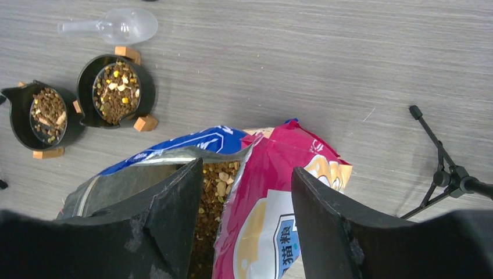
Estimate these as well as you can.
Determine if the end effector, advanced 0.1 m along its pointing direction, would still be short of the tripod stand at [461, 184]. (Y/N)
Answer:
N
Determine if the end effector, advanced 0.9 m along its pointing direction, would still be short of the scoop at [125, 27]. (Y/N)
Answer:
N
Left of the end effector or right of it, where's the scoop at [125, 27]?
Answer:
left
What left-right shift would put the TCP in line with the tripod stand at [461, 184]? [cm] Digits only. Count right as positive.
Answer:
27.8
